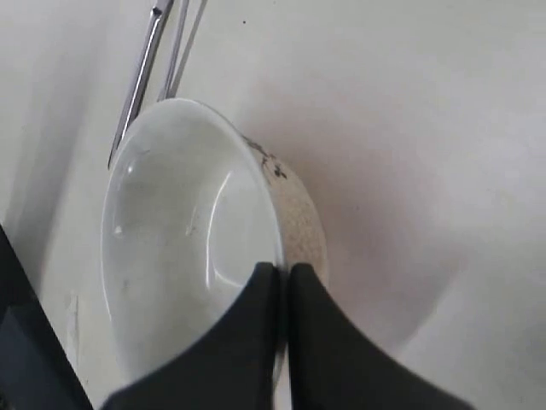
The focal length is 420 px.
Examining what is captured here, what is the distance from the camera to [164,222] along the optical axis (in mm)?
205

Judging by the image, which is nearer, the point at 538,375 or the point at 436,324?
the point at 538,375

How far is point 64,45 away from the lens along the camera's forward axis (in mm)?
351

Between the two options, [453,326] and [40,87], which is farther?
[40,87]

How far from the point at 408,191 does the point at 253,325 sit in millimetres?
97

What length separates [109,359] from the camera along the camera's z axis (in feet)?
1.00

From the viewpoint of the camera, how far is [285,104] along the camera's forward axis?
7.75 inches

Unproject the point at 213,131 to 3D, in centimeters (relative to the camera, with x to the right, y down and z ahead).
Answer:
(-2.5, -2.4, 17.7)

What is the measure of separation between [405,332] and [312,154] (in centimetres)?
8.1

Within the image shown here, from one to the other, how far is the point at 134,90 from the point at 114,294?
13.9cm

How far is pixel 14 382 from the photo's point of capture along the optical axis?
405 millimetres

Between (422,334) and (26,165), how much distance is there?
39.2 cm

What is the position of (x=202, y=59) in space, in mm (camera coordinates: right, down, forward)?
(-39, -72, 236)

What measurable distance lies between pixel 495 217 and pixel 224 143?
0.353 feet

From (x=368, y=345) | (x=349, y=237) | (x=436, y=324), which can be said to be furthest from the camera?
(x=349, y=237)

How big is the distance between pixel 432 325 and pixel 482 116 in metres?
0.07

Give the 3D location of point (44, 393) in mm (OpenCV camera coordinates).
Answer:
(-205, 184, 382)

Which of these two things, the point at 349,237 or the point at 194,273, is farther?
the point at 194,273

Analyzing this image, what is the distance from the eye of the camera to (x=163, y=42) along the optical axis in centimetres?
26.0

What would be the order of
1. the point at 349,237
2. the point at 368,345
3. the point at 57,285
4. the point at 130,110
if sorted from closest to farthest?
1. the point at 368,345
2. the point at 349,237
3. the point at 130,110
4. the point at 57,285

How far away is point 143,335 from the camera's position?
0.19 meters

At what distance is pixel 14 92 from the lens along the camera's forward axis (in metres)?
0.43

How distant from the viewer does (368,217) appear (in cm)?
16.9
